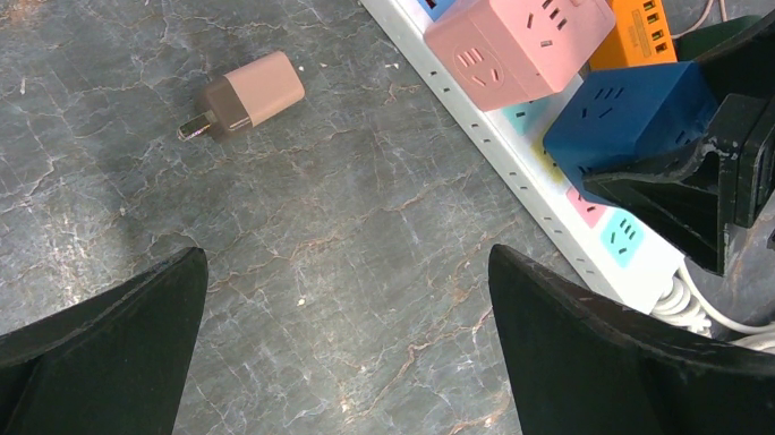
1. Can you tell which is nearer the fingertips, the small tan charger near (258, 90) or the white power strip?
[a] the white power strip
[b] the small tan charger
[b] the small tan charger
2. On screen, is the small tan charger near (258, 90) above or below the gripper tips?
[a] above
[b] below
[a] above
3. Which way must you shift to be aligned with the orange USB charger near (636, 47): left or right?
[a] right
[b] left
[a] right
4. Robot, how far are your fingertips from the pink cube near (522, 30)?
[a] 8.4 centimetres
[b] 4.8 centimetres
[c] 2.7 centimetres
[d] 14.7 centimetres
[d] 14.7 centimetres
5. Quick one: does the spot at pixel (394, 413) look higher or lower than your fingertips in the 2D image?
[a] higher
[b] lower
[b] lower
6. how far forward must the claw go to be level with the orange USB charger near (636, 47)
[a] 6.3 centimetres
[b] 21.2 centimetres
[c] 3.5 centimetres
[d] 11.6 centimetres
[b] 21.2 centimetres
